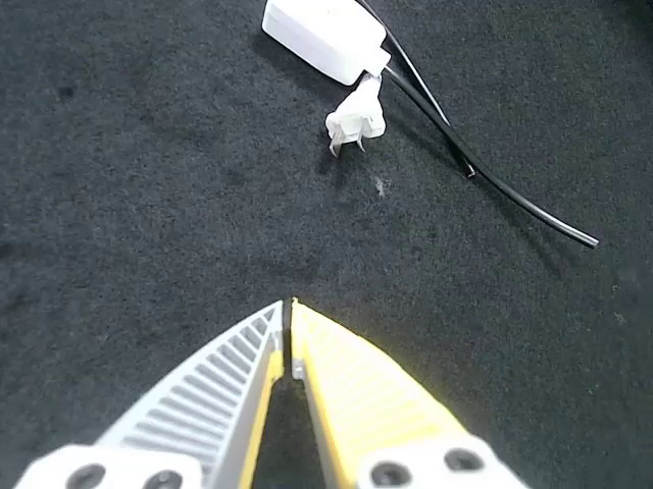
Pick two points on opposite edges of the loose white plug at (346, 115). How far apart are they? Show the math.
Physical size ≈ 2.3 cm
Endpoints: (327, 117), (382, 112)
Size in the image = √((382 - 327)² + (117 - 112)²) = 55 px
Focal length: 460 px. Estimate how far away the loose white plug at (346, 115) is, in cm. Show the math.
Distance from the camera = focal length · physical size / size in the image = 460 · 2.3 / 55 = 19.2 cm
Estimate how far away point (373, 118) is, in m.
0.193
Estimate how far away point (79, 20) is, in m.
0.178
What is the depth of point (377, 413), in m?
0.087
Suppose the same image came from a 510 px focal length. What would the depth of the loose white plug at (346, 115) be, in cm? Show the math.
Distance from the camera = focal length · physical size / size in the image = 510 · 2.3 / 55 = 21.3 cm
